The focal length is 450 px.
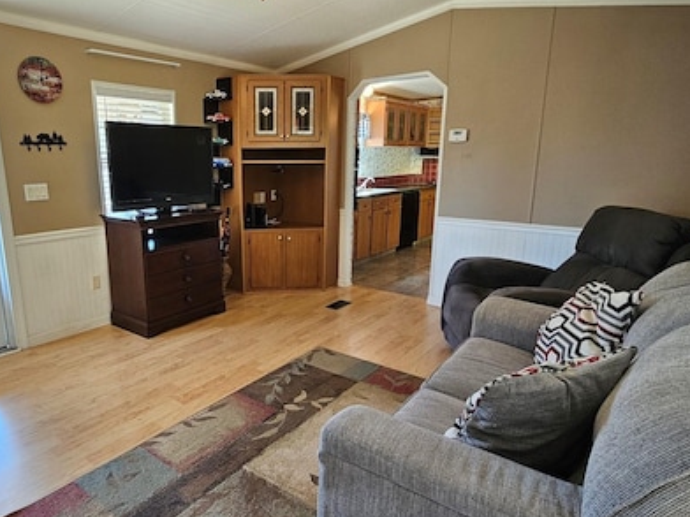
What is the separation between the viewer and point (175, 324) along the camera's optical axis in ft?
11.4

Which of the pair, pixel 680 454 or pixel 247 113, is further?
pixel 247 113

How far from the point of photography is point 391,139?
21.5ft

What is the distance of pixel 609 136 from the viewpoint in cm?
374

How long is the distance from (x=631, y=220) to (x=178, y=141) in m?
3.08

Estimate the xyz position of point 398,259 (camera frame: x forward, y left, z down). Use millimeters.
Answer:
(6313, -641, 24)

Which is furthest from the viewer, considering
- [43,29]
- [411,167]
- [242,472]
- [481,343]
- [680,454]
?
[411,167]

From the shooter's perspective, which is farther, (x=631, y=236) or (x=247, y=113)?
(x=247, y=113)

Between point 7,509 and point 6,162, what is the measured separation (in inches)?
87.6

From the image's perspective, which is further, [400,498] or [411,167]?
[411,167]

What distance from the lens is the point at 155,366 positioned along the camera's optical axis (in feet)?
9.24

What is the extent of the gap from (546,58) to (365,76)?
1509mm

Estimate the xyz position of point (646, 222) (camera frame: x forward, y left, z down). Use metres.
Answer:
(2.84, -1.59, -0.19)

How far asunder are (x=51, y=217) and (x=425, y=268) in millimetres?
4232

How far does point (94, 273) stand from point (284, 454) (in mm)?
2317

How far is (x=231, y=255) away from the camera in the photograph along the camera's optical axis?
4.51 metres

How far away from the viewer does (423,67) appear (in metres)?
4.17

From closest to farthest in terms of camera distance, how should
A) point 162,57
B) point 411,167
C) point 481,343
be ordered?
point 481,343 < point 162,57 < point 411,167

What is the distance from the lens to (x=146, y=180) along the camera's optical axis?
10.9 feet

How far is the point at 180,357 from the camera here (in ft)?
9.74

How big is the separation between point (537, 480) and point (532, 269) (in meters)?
2.45

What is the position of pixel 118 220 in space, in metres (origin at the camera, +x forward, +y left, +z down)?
(3.23, 1.75, -0.29)

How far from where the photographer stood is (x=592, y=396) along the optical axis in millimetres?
1249
